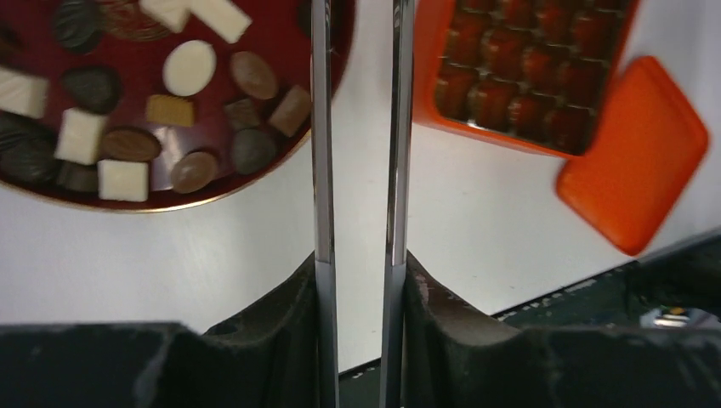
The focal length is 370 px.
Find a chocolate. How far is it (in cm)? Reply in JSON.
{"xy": [253, 150], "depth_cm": 27.4}
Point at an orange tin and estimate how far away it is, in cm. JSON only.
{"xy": [534, 48], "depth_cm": 31.3}
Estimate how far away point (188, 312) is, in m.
0.308
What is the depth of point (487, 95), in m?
0.305
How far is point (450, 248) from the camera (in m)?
0.381
